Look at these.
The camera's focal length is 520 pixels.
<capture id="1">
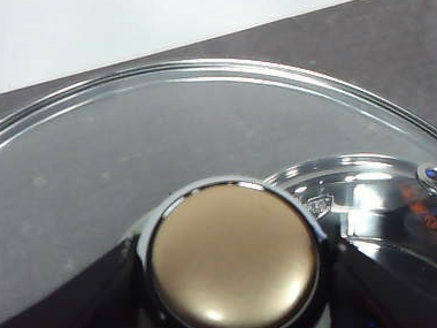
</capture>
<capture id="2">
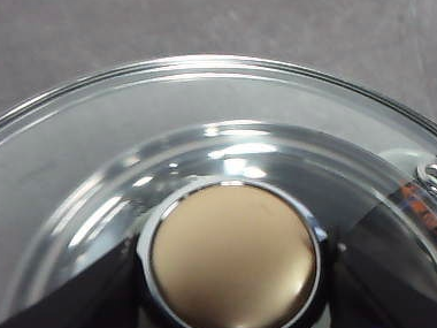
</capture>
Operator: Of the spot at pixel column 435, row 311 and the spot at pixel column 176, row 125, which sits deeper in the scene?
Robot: spot at pixel column 176, row 125
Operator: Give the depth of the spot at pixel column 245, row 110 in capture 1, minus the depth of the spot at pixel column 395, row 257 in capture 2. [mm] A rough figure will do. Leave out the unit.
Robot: 36
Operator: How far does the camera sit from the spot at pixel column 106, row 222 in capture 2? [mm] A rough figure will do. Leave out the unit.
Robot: 169
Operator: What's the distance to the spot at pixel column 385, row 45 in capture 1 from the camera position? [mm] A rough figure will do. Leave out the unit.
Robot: 761
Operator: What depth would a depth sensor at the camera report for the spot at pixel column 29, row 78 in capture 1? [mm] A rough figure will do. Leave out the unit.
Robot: 764
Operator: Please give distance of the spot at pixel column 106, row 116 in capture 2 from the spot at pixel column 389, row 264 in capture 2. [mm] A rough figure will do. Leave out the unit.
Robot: 107
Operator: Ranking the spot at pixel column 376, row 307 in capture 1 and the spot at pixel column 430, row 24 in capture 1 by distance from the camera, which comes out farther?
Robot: spot at pixel column 430, row 24 in capture 1
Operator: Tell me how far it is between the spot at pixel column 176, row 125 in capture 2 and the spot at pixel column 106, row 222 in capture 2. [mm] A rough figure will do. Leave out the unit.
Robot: 43
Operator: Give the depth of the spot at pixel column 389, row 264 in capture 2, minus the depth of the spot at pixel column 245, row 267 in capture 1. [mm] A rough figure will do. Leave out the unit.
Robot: 55
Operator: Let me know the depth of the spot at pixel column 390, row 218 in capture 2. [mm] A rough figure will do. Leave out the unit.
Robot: 169
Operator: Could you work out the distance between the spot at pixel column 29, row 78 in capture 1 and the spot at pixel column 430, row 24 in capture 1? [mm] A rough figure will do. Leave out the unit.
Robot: 605
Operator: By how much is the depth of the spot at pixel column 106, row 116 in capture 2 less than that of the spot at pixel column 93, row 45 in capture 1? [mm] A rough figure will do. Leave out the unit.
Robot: 574
